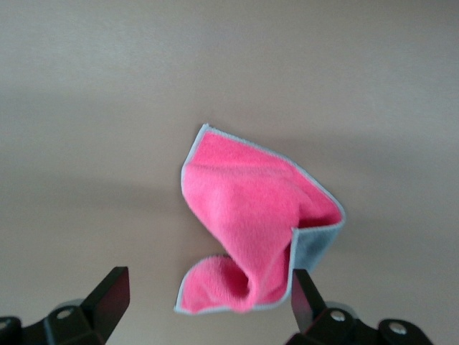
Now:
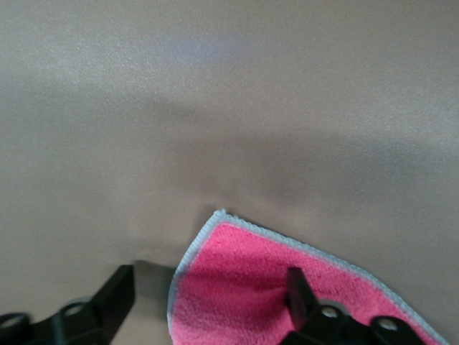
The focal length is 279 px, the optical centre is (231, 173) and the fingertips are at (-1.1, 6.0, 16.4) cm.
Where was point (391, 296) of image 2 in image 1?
[299, 169]
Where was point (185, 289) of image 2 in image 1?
[189, 169]
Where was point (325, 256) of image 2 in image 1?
[264, 149]
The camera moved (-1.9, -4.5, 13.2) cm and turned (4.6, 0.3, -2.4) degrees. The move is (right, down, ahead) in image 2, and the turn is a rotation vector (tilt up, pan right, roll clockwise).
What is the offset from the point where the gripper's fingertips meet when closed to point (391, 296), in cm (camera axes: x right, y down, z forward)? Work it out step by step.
In image 1: (299, 169)
Lens distortion: small
Without the rotation = (299, 169) rotated by (-4.6, -0.3, 2.4) degrees = (297, 194)
Parallax in y = 194 − 296 = -102 px
Pixels from centre = 194 − 173 = 21 px
Depth = (focal length × move down − pixels from centre × move ahead) ÷ parallax = (279 × (-4.5) − 21 × 13.2) ÷ (-102) = (-1255.5 − 277.2) ÷ (-102) = -1532.7 ÷ (-102) = 15.0 cm
Right of the camera = (x − centre x) × depth ÷ focal length = (391 − 231) × 15.0 ÷ 279 = 8.6 cm
Down from the camera = (y − centre y) × depth ÷ focal length = (296 − 173) × 15.0 ÷ 279 = 6.6 cm
From the fingertips = (right, down, depth) − fingertips = (8.6, 6.6, 15.0) − (-1.1, 6.0, 16.4) = (9.7, 0.6, -1.4) cm
Between the fingers? no
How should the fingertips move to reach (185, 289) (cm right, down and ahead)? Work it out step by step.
In image 1: (189, 169)
Lens distortion: small
Without the rotation = (189, 169) rotated by (-4.6, -0.3, 2.4) degrees = (187, 190)
Parallax in y = 190 − 289 = -99 px
Pixels from centre = 190 − 173 = 17 px
Depth = (focal length × move down − pixels from centre × move ahead) ÷ parallax = (279 × (-4.5) − 17 × 13.2) ÷ (-99) = (-1255.5 − 224.4) ÷ (-99) = -1479.9 ÷ (-99) = 14.9 cm
Right of the camera = (x − centre x) × depth ÷ focal length = (185 − 231) × 14.9 ÷ 279 = -2.5 cm
Down from the camera = (y − centre y) × depth ÷ focal length = (289 − 173) × 14.9 ÷ 279 = 6.2 cm
From the fingertips = (right, down, depth) − fingertips = (-2.5, 6.2, 14.9) − (-1.1, 6.0, 16.4) = (-1.4, 0.2, -1.5) cm
Between the fingers? yes
